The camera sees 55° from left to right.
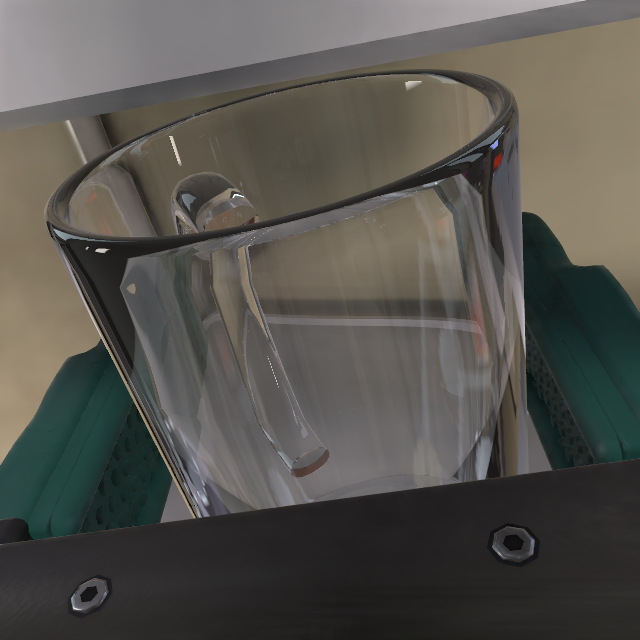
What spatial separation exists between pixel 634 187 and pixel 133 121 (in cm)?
20.7

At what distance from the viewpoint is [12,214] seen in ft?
1.00

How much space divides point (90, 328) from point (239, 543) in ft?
0.97

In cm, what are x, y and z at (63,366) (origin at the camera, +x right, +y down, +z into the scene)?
(-5.2, 0.9, 12.4)

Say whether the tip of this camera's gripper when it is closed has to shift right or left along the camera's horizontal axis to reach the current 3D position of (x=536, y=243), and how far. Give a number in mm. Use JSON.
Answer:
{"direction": "right", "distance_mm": 41}

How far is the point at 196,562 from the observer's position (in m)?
0.06

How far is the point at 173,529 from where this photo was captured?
0.226 ft

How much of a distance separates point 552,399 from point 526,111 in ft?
0.51

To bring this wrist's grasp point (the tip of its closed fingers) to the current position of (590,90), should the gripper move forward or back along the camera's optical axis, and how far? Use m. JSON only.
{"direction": "forward", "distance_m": 0.069}

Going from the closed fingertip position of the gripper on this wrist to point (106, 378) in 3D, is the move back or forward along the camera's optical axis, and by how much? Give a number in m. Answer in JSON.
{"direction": "back", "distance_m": 0.036}

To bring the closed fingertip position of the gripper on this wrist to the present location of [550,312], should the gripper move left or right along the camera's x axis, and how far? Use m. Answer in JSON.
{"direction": "right", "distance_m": 0.036}

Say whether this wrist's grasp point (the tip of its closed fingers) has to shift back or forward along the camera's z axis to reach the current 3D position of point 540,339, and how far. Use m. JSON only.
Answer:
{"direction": "back", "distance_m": 0.051}

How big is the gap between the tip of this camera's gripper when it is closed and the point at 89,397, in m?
0.06

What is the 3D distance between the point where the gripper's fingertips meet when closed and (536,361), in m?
0.05

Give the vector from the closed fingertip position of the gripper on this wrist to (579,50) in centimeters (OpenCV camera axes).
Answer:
(8.8, -8.9, 6.3)

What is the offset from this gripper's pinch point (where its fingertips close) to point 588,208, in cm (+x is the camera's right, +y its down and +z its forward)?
(10.5, -3.9, 9.3)

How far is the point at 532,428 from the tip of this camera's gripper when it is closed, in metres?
0.12

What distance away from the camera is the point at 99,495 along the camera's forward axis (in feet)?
0.34

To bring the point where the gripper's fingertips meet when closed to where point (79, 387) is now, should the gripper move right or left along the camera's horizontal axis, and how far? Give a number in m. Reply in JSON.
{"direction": "left", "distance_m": 0.049}

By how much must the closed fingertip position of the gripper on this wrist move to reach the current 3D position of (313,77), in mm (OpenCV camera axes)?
(-6, -89, 85)
